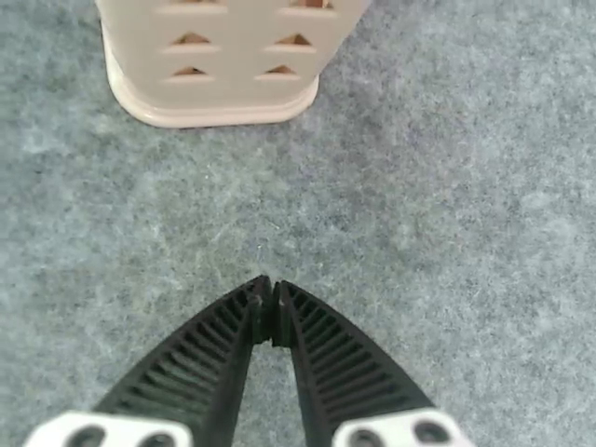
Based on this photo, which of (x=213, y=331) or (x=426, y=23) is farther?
(x=426, y=23)

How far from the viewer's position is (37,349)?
121 millimetres

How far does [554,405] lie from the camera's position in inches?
6.61

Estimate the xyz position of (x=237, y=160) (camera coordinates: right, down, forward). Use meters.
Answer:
(-0.025, -0.022, 0.147)

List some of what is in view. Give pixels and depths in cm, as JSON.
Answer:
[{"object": "basket", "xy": [214, 65], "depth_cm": 11.7}]

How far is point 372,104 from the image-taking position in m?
0.166

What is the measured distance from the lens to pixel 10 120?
129 millimetres

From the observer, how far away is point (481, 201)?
0.173 metres

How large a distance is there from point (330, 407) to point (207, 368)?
2.8 cm

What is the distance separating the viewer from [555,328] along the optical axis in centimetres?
17.4

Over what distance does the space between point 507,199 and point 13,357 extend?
184mm

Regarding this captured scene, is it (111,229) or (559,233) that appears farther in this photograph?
(559,233)

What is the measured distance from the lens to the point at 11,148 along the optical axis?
0.128 m

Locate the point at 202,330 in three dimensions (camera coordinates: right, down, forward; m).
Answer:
(-0.026, 0.026, 0.104)

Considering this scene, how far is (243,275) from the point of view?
141mm

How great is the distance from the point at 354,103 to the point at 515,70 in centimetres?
8.3

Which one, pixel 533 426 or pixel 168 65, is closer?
pixel 168 65

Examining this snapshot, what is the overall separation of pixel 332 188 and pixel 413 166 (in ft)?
0.119
